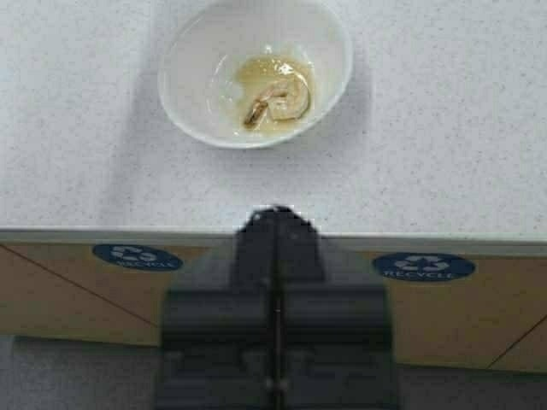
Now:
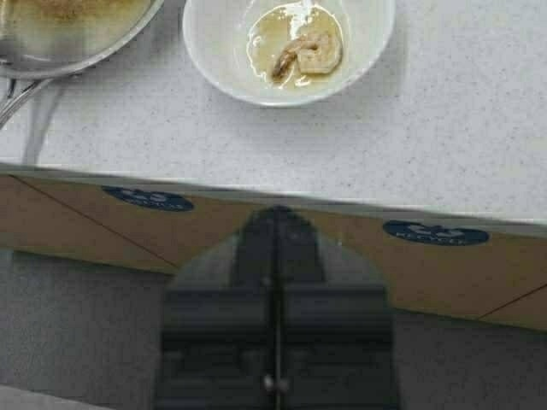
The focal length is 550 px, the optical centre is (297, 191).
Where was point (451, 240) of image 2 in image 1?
[439, 275]
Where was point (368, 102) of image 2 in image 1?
[338, 141]
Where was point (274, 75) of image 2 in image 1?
[246, 123]
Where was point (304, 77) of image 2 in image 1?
[276, 123]
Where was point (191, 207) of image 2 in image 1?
[181, 263]
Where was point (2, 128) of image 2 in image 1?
out of view
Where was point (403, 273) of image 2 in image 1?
[401, 320]
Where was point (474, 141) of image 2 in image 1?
[442, 168]
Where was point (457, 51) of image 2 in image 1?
[417, 87]
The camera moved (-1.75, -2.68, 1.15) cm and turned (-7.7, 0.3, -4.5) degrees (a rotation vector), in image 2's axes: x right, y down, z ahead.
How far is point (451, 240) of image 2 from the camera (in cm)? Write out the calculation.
In image 1: (439, 275)
Lens distortion: small
Corrected for the turn = (439, 275) rotated by (7.7, -0.3, 4.5) degrees = (430, 211)
Parallax in y = 211 - 240 = -29 px
Pixels from centre = 211 - 191 = 20 px
Depth = (focal length · move down - pixels from centre · move ahead) / parallax = (550 · (-2.68) - 20 · 1.15) / (-29) = (-1474 - 23) / (-29) = -1497 / (-29) = 51.6 cm
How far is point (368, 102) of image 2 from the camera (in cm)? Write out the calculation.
In image 1: (338, 141)
Lens distortion: small
Corrected for the turn = (338, 141) rotated by (7.7, -0.3, 4.5) degrees = (343, 69)
Parallax in y = 69 - 102 = -33 px
Pixels from centre = 69 - 191 = -122 px
Depth = (focal length · move down - pixels from centre · move ahead) / parallax = (550 · (-2.68) - (-122) · 1.15) / (-33) = (-1474 - (-140.3)) / (-33) = -1333.7 / (-33) = 40.4 cm
